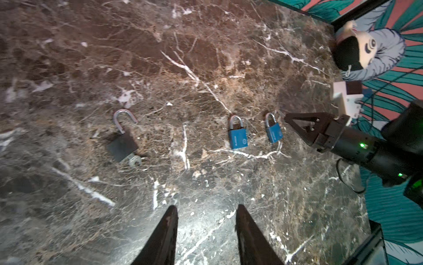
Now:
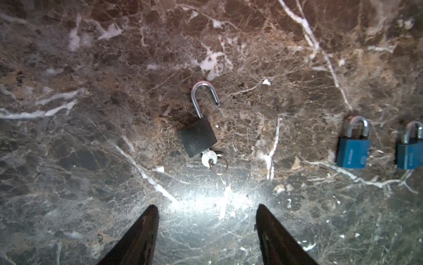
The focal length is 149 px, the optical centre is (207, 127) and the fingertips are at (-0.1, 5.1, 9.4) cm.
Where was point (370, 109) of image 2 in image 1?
[242, 110]
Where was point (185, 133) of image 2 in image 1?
[111, 147]
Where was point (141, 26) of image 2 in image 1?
[68, 80]
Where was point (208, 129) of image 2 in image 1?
[130, 140]
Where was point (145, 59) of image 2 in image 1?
[74, 100]
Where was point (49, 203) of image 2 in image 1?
out of view
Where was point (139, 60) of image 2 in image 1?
[68, 102]
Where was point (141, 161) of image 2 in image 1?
[77, 176]
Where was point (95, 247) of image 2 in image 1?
out of view
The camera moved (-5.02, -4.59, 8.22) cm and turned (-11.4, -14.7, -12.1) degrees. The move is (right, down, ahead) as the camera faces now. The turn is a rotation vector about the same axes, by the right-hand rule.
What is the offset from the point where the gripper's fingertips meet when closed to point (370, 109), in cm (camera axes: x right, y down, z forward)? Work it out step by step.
Same point in image 1: (242, 110)
Lens distortion: small
Without the rotation = (242, 110) rotated by (11.4, 14.7, 12.1) degrees = (295, 89)
Parallax in x = 295 − 370 = -75 px
Pixels from centre = 295 − 207 = 88 px
Depth = (focal length × move right − pixels from centre × move ahead) / parallax = (149 × (-5.02) − 88 × 8.22) / (-75) = (-747.98 − 723.36) / (-75) = -1471.34 / (-75) = 19.6 cm
Right of the camera ≈ 21.6 cm
Down from the camera ≈ -2.2 cm
Offset = (right, down, depth) − fingertips = (21.6, -2.2, 19.6) − (-0.1, 5.1, 9.4) = (21.7, -7.3, 10.2) cm
If I closed now, would that point be between the fingertips? no
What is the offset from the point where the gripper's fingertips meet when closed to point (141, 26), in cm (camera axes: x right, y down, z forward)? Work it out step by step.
Same point in image 1: (68, 80)
Lens distortion: small
Without the rotation = (68, 80) rotated by (11.4, 14.7, 12.1) degrees = (131, 34)
Parallax in x = 131 − 141 = -10 px
Pixels from centre = 131 − 207 = -76 px
Depth = (focal length × move right − pixels from centre × move ahead) / parallax = (149 × (-5.02) − (-76) × 8.22) / (-10) = (-747.98 − (-624.72)) / (-10) = -123.26 / (-10) = 12.3 cm
Right of the camera ≈ -5.4 cm
Down from the camera ≈ -7.8 cm
Offset = (right, down, depth) − fingertips = (-5.4, -7.8, 12.3) − (-0.1, 5.1, 9.4) = (-5.3, -12.9, 2.9) cm
If I closed now, would that point be between the fingertips? no
